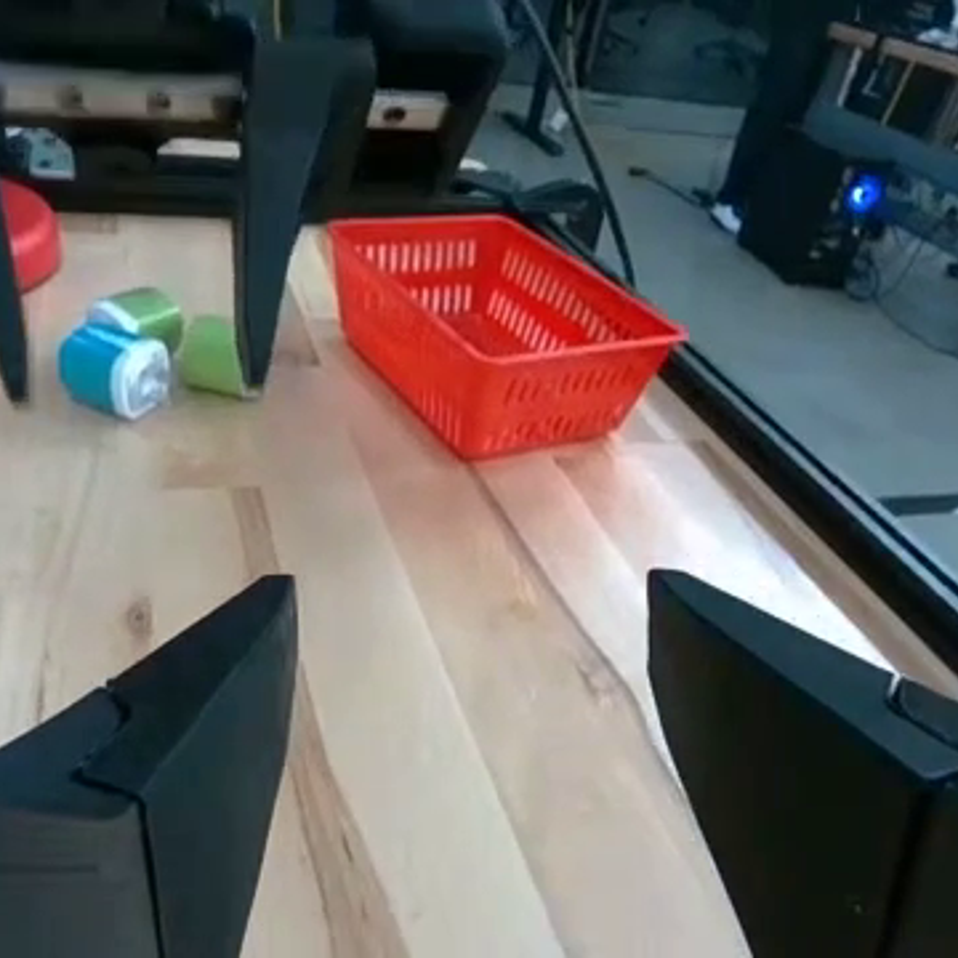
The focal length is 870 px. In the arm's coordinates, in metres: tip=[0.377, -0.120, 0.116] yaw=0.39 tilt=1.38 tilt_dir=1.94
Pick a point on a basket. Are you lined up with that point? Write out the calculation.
Basket: at (522, 307)
Going straight down, the gripper lands: below the picture
Gap right in the picture ≈ 0.062 m
Gap up in the picture ≈ 0.362 m
Picture right, in the arm's axes = (cos(yaw), sin(yaw)) = (cos(0.39), sin(0.39)) = (0.925, 0.380)
Picture up, in the arm's axes = (-sin(yaw), cos(yaw)) = (-0.380, 0.925)
Move = gap right × picture right + gap up × picture up = 0.062 × (0.925, 0.380) + 0.362 × (-0.380, 0.925) = (-0.080, 0.358) m
Target = tip + move = (0.377, -0.120) + (-0.080, 0.358) = (0.297, 0.238) m
Distance to move = √((-0.080)² + 0.358²) = 0.367 m
Lined up (within 0.02 m)? 0.367 ≥ 0.02, so no
